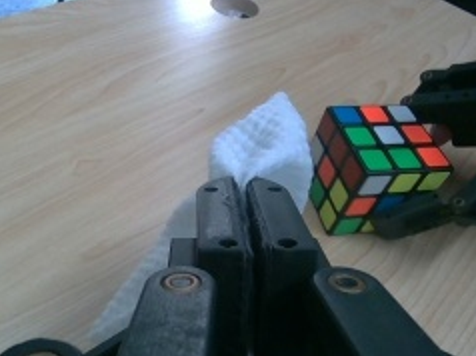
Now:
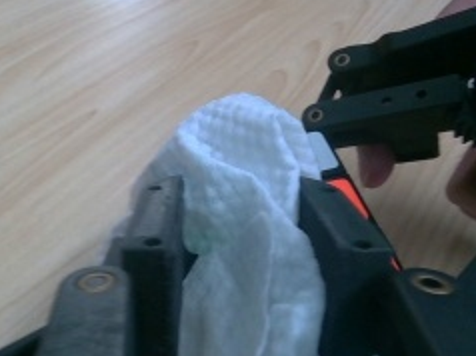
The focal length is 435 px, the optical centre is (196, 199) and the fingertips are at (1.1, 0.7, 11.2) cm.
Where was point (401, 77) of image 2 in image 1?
[457, 86]
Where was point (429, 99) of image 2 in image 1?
[469, 98]
